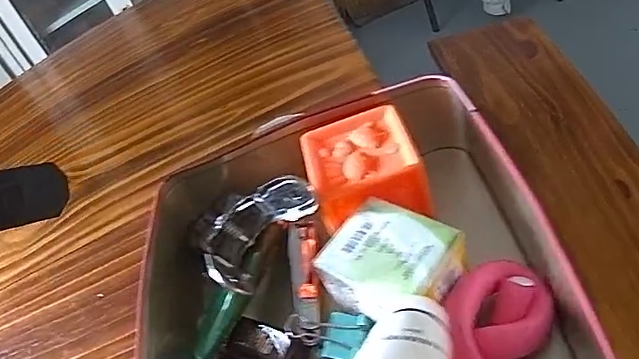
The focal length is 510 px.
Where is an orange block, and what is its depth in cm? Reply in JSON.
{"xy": [367, 164], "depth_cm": 24.6}
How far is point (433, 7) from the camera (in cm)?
180.5
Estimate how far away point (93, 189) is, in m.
0.408
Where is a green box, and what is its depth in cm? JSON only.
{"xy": [392, 251], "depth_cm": 21.8}
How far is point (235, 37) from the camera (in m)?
0.500
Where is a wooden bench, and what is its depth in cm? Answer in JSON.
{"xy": [596, 172], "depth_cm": 63.7}
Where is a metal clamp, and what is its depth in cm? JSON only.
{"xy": [250, 218], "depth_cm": 25.5}
